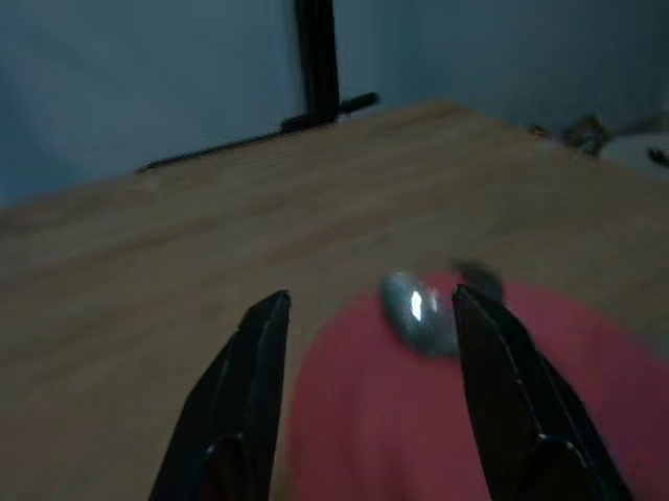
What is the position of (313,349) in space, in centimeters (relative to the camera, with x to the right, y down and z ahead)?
(-1.5, 5.9, 25.3)

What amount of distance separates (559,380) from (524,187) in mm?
379

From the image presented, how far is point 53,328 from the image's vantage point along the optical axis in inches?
11.90

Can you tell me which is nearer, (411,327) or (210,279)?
(411,327)

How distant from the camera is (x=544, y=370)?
74mm

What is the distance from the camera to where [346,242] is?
36.1 cm

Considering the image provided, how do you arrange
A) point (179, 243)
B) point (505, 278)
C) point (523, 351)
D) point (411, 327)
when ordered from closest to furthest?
point (523, 351) → point (411, 327) → point (505, 278) → point (179, 243)

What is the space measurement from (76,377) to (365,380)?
0.18m

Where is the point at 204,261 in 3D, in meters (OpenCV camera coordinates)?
(-0.110, 0.010, 0.352)

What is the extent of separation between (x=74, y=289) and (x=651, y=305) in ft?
1.37

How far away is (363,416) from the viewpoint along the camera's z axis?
228mm

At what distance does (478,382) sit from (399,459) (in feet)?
0.47

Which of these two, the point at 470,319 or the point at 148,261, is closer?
the point at 470,319

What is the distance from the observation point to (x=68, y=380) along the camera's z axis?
26.6 centimetres

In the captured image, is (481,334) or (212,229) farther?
(212,229)

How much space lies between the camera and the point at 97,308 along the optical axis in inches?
12.45

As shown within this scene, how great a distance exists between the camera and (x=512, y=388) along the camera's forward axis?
73mm

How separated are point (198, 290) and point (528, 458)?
0.956 feet

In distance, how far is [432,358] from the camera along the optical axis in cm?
25.2

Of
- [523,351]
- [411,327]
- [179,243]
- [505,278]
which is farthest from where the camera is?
[179,243]

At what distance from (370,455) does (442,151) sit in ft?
1.19

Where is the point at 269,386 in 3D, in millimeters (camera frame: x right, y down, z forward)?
(-13, 27, 83)

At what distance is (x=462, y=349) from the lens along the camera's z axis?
99 millimetres
